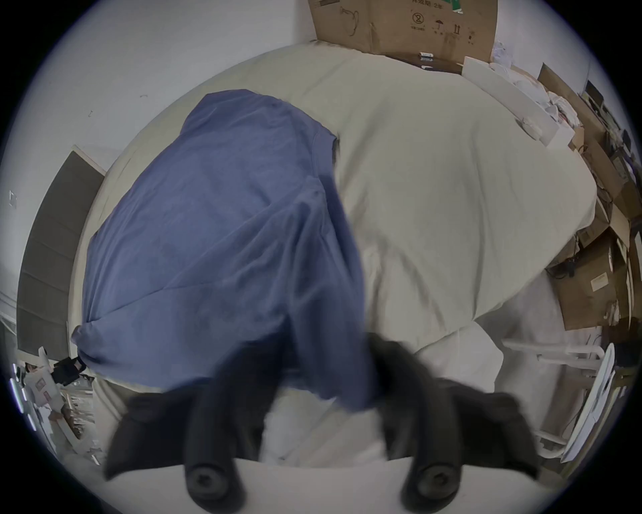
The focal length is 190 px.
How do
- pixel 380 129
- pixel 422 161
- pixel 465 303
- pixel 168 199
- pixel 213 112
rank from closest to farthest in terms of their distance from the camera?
pixel 465 303 < pixel 422 161 < pixel 380 129 < pixel 168 199 < pixel 213 112

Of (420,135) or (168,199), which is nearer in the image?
(420,135)

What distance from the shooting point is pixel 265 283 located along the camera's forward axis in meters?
0.177

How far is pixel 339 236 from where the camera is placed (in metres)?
0.147

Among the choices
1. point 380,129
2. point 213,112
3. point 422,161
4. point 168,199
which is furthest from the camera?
point 213,112

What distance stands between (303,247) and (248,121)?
0.735 ft

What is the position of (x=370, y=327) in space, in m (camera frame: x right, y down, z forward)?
(0.034, 0.047, 0.121)

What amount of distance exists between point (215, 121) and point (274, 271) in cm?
30.5

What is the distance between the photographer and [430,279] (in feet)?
0.401

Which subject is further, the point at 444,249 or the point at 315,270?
the point at 315,270

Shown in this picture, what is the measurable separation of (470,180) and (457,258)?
88 mm

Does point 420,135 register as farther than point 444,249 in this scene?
Yes

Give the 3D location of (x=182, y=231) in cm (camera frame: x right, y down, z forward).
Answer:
(-15.6, -2.9, 17.7)

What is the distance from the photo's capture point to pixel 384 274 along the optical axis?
0.129m

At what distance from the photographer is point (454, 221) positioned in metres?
0.131

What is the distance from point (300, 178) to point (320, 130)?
0.253 feet

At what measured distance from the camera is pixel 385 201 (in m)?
0.146

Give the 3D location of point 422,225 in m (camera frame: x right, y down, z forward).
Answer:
(0.080, -0.025, 0.135)

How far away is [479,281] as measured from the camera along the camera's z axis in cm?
11.4

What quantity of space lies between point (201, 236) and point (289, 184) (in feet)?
0.335

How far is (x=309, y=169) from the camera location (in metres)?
0.170

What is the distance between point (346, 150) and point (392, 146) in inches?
1.88

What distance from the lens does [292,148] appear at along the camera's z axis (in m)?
0.185
